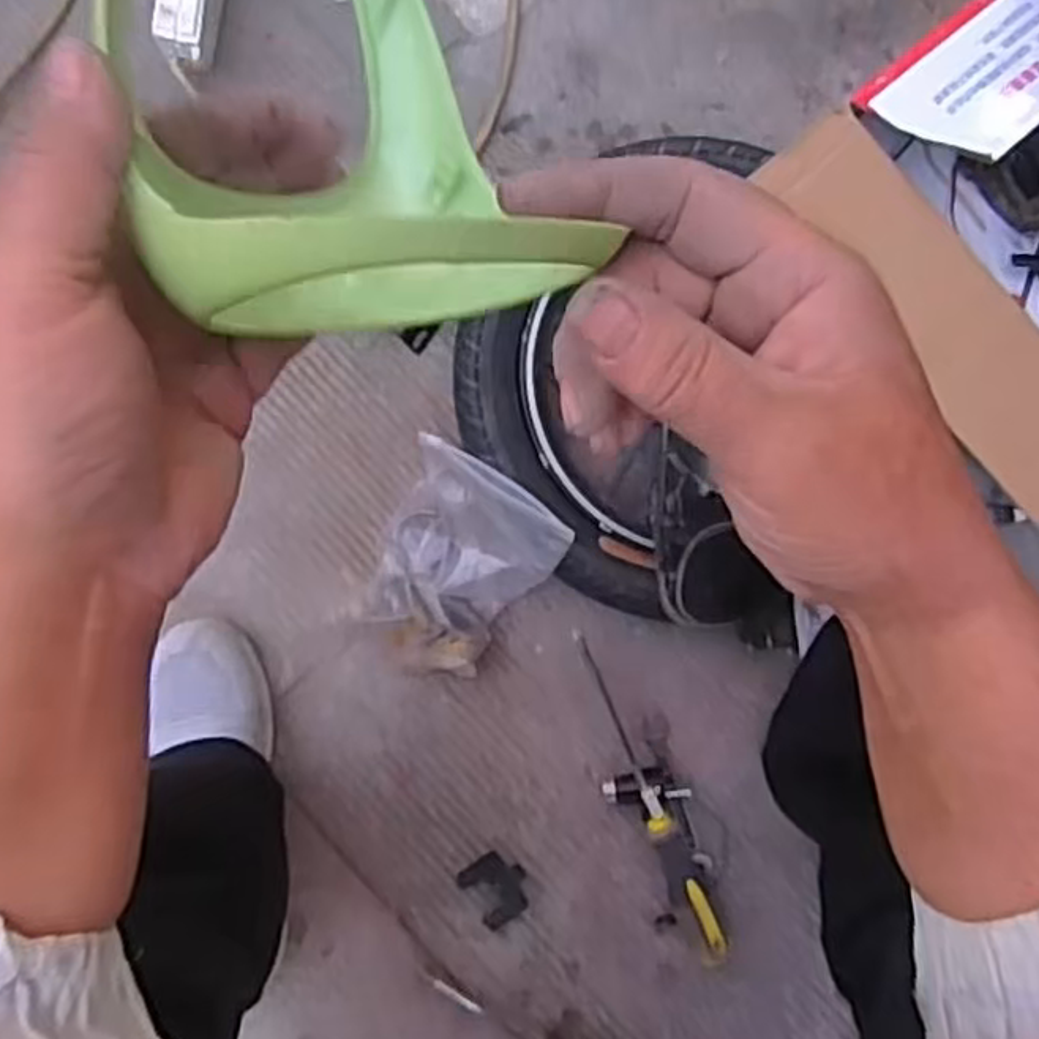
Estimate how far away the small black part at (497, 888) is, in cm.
75.3
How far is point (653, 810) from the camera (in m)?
0.751
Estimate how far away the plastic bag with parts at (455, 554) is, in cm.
74.9
